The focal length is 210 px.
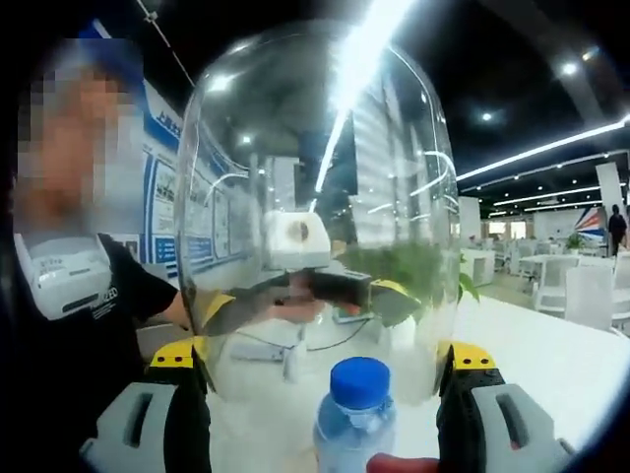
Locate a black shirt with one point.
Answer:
(89,325)

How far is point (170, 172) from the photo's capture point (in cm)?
176.6

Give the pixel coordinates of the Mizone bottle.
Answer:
(356, 419)

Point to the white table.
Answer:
(551, 345)

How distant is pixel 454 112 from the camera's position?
198.9 cm

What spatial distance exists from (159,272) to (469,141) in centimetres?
431.7

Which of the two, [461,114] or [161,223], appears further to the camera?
[461,114]

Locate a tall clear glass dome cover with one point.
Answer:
(325, 197)

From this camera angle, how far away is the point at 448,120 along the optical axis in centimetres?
219.2

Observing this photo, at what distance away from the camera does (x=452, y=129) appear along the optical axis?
2359 mm

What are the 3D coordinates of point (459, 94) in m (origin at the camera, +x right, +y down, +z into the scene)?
(1.629, -1.789, 1.614)

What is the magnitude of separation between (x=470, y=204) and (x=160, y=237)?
252.92 inches

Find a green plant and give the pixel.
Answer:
(413, 266)

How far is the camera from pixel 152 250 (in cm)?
149.8

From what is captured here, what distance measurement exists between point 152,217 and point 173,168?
2.246 feet

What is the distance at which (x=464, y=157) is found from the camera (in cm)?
298.7

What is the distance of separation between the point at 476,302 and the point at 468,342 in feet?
1.473

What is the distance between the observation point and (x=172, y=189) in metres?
1.847

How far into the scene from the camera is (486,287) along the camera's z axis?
2.845m

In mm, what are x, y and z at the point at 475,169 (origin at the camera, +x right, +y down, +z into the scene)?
(3147, -1508, 3267)
